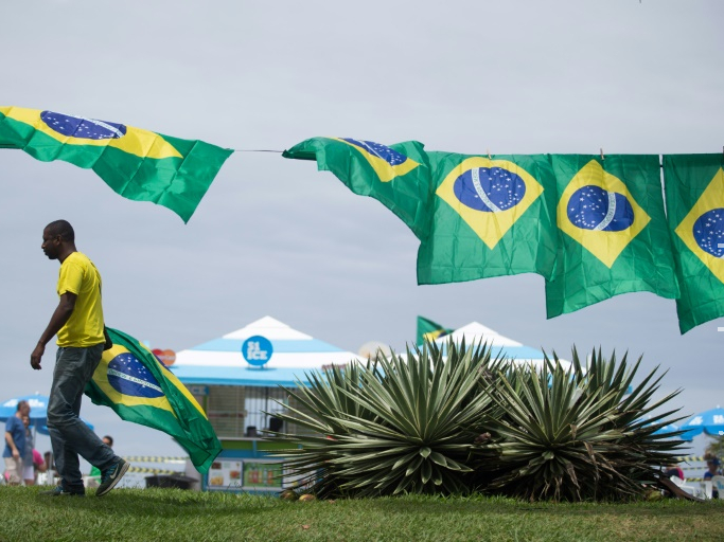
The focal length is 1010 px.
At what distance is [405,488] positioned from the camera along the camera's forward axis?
30.2ft

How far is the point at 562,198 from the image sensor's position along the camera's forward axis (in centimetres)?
1244

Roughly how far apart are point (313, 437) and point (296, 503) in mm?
1421

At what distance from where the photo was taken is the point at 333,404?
10.6 meters

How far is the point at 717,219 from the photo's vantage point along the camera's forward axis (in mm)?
12505

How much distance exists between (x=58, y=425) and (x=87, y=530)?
149 cm

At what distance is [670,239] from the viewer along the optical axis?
12473 mm

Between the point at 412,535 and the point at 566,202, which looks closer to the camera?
the point at 412,535

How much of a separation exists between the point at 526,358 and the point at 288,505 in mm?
14610

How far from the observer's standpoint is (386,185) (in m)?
11.5

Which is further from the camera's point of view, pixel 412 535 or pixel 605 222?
pixel 605 222

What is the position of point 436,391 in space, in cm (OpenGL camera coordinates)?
(70, -113, -953)

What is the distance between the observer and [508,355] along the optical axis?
75.7 feet

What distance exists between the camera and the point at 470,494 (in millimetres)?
9290

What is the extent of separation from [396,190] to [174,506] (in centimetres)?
486

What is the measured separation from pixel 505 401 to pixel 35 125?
18.7 feet

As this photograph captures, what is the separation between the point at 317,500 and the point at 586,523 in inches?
117

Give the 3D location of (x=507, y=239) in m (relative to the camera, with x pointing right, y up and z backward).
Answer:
(1.73, 0.37, -12.10)

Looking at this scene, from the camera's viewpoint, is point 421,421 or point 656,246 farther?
point 656,246

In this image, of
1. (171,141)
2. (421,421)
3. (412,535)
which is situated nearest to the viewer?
(412,535)

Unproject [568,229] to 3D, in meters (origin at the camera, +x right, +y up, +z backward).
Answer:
(2.51, 0.51, -12.30)

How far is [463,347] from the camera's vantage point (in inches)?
419

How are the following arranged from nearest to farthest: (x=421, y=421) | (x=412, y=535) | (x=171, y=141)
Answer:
(x=412, y=535), (x=421, y=421), (x=171, y=141)
